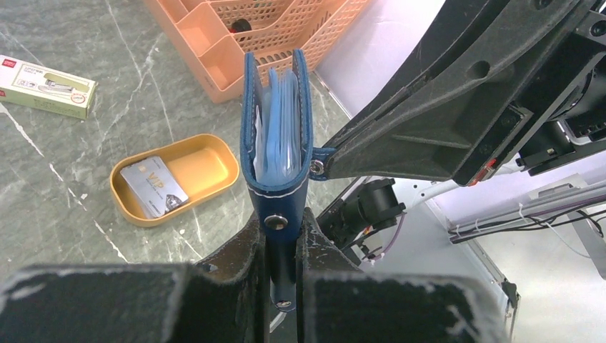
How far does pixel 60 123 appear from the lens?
45.2 cm

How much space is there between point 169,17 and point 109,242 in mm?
430

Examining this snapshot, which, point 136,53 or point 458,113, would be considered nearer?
point 458,113

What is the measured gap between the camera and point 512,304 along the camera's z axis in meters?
0.86

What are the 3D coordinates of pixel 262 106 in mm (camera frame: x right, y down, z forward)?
(-14, -23, 107)

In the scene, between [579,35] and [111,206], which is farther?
[111,206]

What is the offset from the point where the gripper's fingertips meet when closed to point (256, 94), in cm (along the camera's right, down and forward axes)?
(-1.0, -4.5, -4.0)

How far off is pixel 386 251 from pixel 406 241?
3.53 inches

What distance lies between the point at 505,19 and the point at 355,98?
731 millimetres

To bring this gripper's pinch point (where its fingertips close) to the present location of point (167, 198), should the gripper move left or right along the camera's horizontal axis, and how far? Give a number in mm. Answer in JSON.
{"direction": "left", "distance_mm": 194}

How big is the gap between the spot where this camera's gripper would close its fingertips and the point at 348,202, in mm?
488

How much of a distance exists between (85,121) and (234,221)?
0.28m

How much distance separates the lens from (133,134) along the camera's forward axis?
0.50 metres

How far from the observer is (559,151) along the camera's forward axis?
16.88 inches

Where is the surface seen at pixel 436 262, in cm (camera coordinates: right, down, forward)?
(33.5, 22.2, 76.3)

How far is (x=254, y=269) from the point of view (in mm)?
74

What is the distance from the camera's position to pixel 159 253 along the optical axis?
45.0 centimetres

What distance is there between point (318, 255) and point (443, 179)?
4.63 inches

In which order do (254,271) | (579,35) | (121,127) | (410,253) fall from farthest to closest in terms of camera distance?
(410,253) → (121,127) → (579,35) → (254,271)

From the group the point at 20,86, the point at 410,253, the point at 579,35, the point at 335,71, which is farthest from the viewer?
the point at 335,71

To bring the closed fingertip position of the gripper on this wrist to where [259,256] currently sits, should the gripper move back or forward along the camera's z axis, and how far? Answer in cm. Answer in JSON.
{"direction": "back", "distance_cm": 6.5}

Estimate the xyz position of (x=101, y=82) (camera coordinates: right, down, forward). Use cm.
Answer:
(-33.4, -15.2, 50.9)

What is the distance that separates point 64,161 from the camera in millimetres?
434

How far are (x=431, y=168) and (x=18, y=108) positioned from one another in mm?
548

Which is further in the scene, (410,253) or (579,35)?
(410,253)

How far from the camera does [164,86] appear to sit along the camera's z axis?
0.57m

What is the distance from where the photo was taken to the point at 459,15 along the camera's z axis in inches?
5.63
